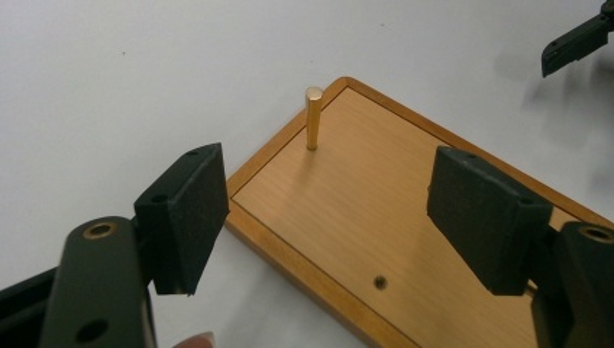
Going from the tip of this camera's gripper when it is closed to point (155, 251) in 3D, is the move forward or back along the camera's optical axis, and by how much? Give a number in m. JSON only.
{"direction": "back", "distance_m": 0.036}

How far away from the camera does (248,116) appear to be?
8.14 inches

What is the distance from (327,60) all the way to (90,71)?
17.0 centimetres

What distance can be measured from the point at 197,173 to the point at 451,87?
0.706 ft

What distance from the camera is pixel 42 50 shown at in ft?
0.742

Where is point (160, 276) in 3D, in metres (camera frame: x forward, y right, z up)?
(0.075, -0.035, -0.024)

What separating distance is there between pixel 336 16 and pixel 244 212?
0.205 m

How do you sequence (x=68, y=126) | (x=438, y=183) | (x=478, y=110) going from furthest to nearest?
1. (x=478, y=110)
2. (x=68, y=126)
3. (x=438, y=183)

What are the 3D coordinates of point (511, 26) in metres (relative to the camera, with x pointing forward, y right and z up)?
(0.282, 0.185, 0.133)

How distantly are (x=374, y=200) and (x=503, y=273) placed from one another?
0.266 feet

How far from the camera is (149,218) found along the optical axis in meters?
0.070

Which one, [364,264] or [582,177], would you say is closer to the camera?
[364,264]

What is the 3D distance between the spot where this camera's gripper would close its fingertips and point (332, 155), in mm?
61

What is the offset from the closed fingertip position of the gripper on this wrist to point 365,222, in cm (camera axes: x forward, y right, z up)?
(4.1, 2.3, -2.7)

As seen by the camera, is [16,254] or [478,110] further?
[478,110]

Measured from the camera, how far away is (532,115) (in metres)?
0.226

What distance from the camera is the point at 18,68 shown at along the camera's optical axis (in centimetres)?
21.5

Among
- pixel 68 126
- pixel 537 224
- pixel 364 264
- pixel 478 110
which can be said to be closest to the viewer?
pixel 537 224

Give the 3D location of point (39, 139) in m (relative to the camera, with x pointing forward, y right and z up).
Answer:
(0.186, -0.159, 0.020)

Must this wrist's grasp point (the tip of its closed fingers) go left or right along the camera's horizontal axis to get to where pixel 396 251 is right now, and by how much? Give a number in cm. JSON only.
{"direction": "right", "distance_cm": 3.5}

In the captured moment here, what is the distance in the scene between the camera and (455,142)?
0.585 feet

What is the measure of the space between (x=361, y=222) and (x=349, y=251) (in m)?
0.016

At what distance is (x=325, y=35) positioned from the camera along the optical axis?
25.7 centimetres

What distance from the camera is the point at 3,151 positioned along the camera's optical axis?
18.0cm

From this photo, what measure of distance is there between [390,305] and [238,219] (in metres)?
0.076

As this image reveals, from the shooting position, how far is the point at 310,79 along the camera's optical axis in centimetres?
22.9

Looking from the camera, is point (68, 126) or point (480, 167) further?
point (68, 126)
